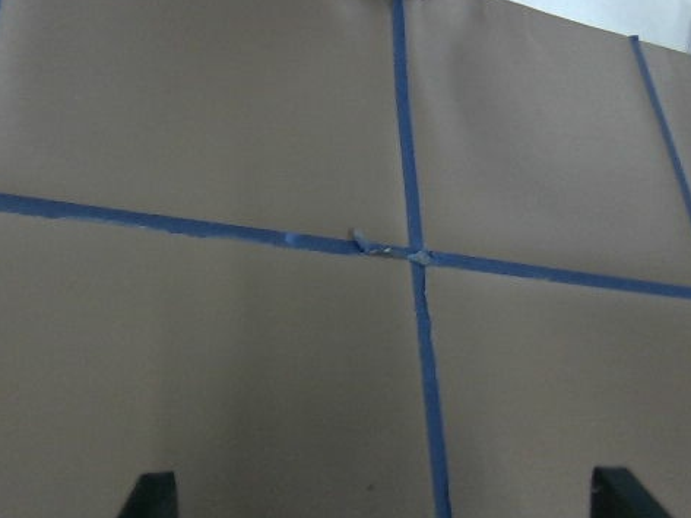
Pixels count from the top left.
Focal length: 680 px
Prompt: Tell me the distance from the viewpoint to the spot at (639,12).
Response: about 26.0 inches

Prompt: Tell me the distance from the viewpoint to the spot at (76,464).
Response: about 11.5 inches

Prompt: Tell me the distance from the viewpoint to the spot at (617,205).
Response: about 17.9 inches

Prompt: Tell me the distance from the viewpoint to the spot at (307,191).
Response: about 14.8 inches

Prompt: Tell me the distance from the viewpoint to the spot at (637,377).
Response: about 16.3 inches

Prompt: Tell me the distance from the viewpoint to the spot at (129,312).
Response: about 12.6 inches

